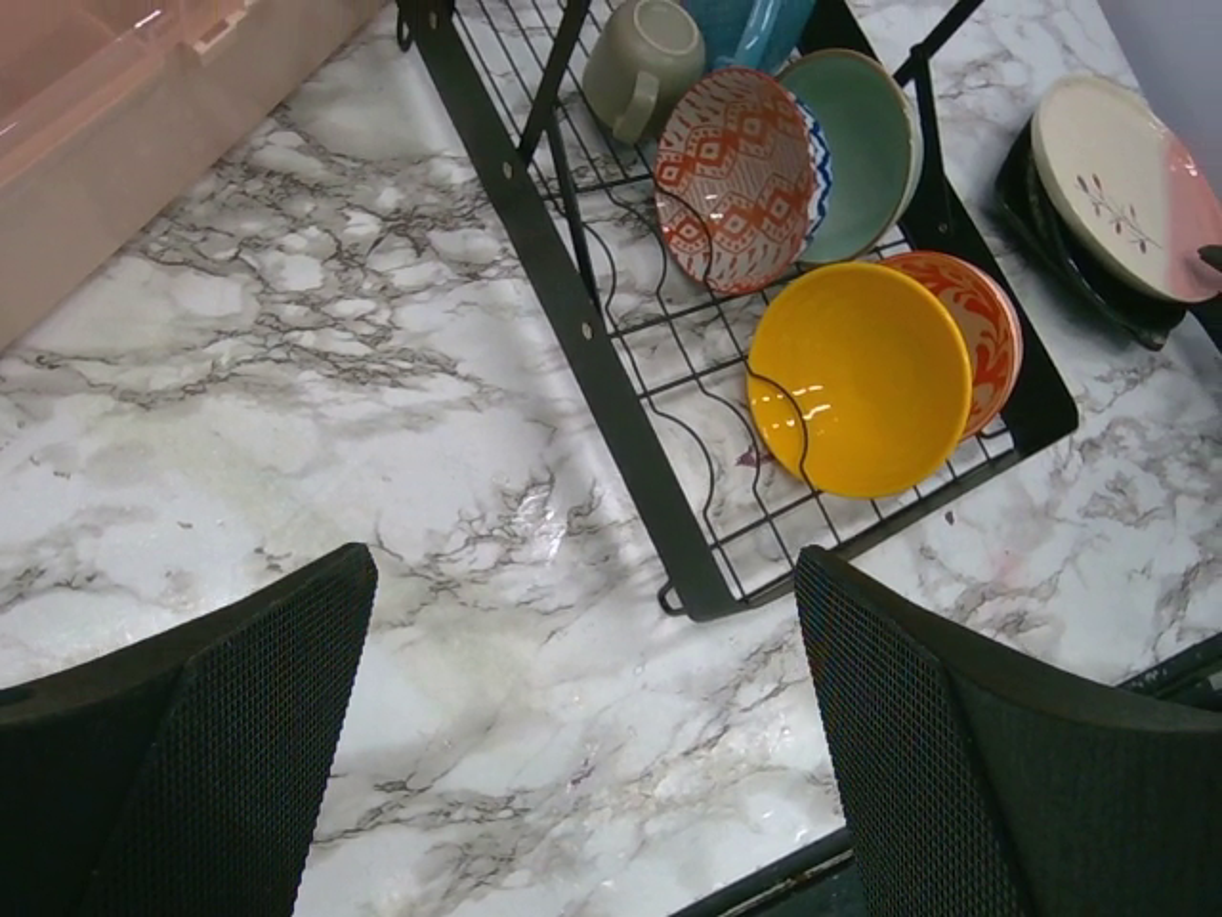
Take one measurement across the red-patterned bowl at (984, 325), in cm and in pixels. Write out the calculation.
True size ≈ 9.2 cm
Edge pixels: (930, 250), (1003, 404)
Size in the image = √((1003 − 930)² + (404 − 250)²) = 170 px
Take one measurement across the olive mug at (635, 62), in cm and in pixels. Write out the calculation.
True size ≈ 5.7 cm
Edge pixels: (599, 35), (680, 97)
Size in the image = √((680 − 599)² + (97 − 35)²) = 102 px
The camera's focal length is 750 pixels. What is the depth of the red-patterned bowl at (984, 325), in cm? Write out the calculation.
Distance from the camera = focal length × true size / size in the image = 750 × 9.2 / 170 = 40.6 cm
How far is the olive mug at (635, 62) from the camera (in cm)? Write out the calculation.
Distance from the camera = focal length × true size / size in the image = 750 × 5.7 / 102 = 41.9 cm
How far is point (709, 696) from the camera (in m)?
0.396
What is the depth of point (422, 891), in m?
0.324
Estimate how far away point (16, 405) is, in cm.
32.3
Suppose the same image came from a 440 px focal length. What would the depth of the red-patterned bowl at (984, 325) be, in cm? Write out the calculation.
Distance from the camera = focal length × true size / size in the image = 440 × 9.2 / 170 = 23.8 cm
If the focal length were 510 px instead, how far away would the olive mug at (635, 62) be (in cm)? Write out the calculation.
Distance from the camera = focal length × true size / size in the image = 510 × 5.7 / 102 = 28.5 cm
